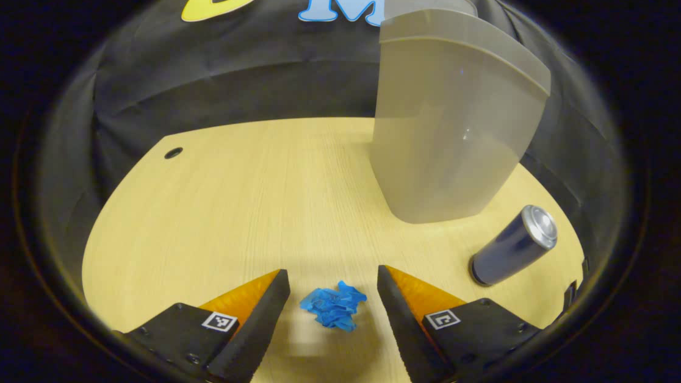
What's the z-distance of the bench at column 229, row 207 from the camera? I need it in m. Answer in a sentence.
The bench at column 229, row 207 sits 0.243 m from the camera.

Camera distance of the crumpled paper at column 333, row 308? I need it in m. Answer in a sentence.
In this image, the depth of the crumpled paper at column 333, row 308 is roughly 0.142 m.

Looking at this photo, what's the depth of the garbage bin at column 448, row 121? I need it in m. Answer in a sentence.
The range from the camera to the garbage bin at column 448, row 121 is 0.132 m.

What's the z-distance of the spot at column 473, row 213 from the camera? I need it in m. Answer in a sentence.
The spot at column 473, row 213 is at a depth of 0.248 m.

